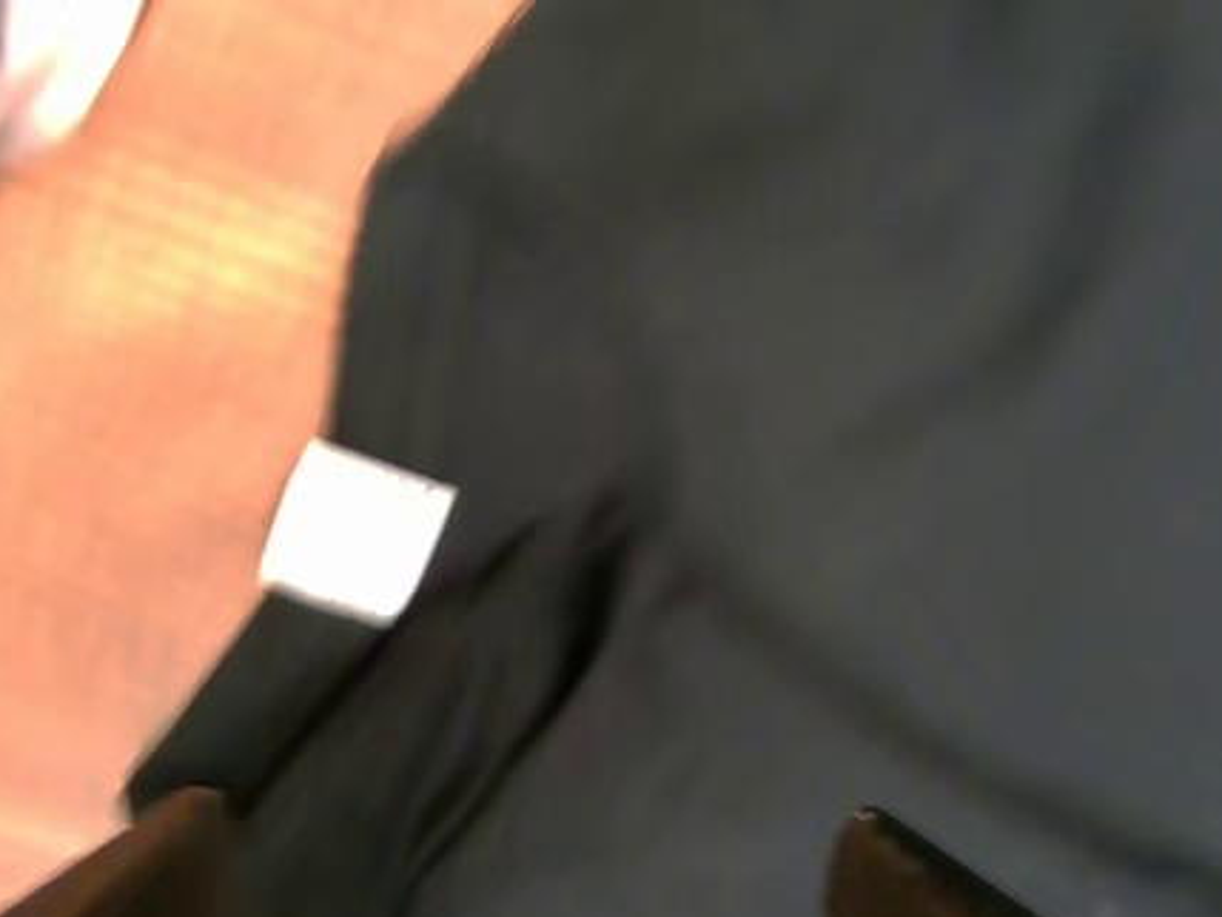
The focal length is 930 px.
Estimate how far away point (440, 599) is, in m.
0.229
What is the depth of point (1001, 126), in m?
0.220
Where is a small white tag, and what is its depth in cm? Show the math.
Position in the image: (360, 516)
Opposite edges: (280, 509), (425, 561)
Size in pixels = √((425 - 280)² + (561 - 509)²) = 154 px
Physical size ≈ 3.8 cm
Depth = focal length · physical size / size in pixels = 930 · 3.8 / 154 = 22.9 cm
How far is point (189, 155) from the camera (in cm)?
21.9
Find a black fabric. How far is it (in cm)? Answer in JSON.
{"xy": [918, 300], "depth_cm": 22.3}
